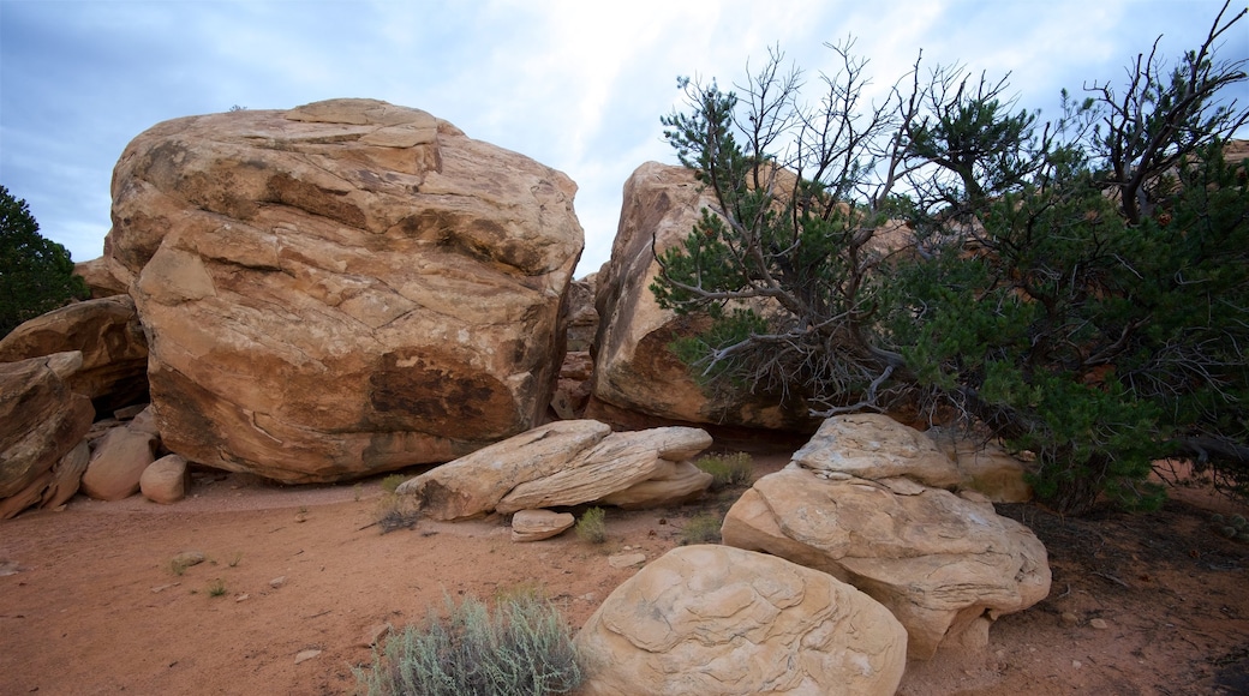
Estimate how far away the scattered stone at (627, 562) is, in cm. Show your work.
Edges: (607, 562), (647, 558)
True size: about 34.5 cm
Size in the image = sqrt((647 - 607)^2 + (562 - 558)^2) = 40 px
Focal length: about 620 px
Depth = focal length * true size / size in the image = 620 * 34.5 / 40 = 534.8 cm
